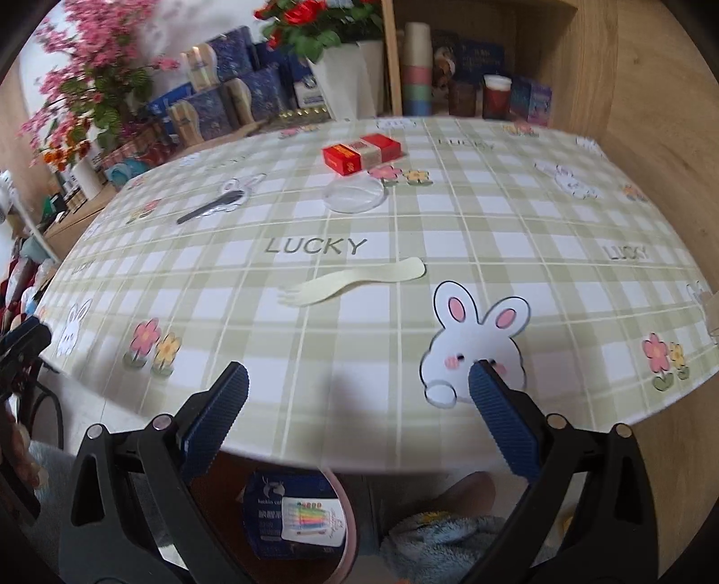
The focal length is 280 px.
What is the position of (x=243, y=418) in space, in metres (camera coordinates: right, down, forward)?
(-0.073, 0.083, 0.150)

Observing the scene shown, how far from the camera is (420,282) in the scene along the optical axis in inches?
8.00

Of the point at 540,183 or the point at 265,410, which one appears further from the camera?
the point at 540,183

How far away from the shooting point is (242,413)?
0.152 metres

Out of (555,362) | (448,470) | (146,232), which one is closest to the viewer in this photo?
(448,470)

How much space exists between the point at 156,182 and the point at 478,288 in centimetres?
64.9

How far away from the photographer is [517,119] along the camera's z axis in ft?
1.728

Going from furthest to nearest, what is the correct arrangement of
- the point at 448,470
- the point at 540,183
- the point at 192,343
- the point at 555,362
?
the point at 540,183 → the point at 192,343 → the point at 555,362 → the point at 448,470

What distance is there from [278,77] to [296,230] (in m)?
0.646

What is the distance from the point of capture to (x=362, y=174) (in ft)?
1.035

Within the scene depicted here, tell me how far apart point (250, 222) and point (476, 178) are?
26.7 cm

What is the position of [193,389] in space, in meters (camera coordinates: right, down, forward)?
(-0.120, 0.073, 0.164)

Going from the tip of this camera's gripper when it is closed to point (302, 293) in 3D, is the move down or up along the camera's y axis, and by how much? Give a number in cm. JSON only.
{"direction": "up", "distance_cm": 3.2}

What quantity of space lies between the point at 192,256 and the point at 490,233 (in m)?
0.302

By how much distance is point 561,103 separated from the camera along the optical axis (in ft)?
1.367

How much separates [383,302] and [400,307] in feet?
0.041

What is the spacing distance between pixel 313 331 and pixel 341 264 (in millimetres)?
63

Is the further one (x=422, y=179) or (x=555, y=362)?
(x=422, y=179)

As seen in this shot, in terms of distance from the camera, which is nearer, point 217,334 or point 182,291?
point 217,334

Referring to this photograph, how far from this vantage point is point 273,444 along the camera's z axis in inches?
5.47

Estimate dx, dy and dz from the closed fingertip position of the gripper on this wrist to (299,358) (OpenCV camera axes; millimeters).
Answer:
(-40, 10, 46)

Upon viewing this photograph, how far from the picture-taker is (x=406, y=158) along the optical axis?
337 mm

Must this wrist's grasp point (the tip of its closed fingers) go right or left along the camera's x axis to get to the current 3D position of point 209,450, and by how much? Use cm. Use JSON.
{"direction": "left", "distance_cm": 5.0}

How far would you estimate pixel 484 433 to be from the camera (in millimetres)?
130

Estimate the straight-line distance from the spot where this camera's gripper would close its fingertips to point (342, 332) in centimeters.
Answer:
5.6

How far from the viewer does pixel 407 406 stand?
148mm

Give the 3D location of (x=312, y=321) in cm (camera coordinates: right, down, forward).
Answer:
(-3.4, 2.4, 19.2)
